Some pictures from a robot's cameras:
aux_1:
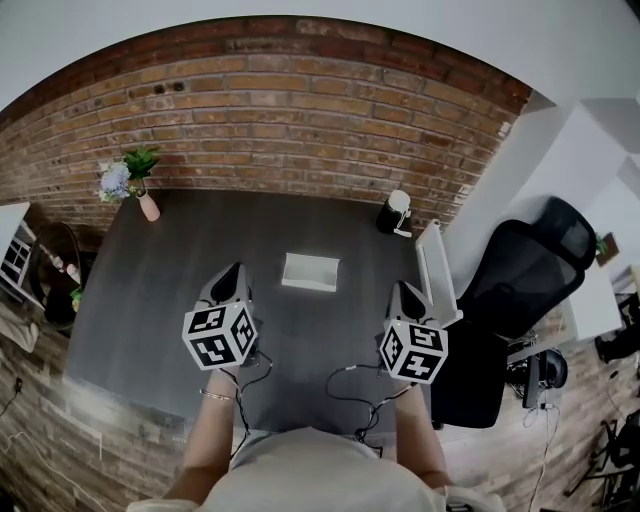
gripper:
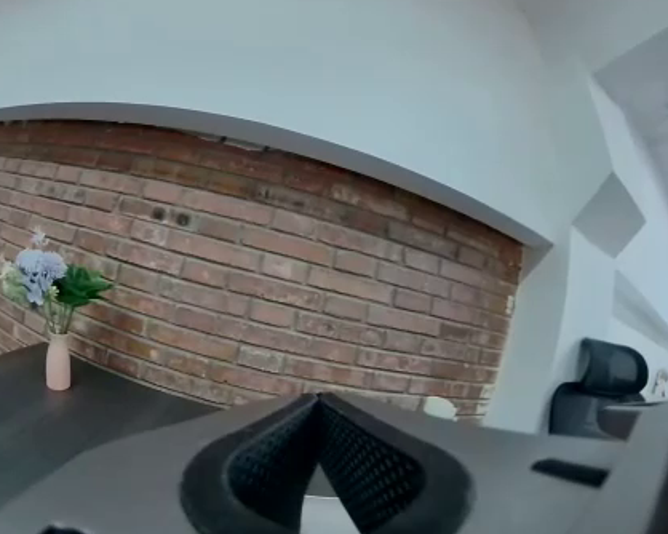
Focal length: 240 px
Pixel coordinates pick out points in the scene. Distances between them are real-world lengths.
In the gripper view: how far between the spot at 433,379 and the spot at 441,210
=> Straight line: 0.505 metres.
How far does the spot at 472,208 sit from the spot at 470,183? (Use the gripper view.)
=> ~0.081 metres
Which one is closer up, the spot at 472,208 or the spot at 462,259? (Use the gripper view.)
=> It's the spot at 472,208.
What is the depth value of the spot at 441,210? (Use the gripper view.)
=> Maybe 0.693 metres.
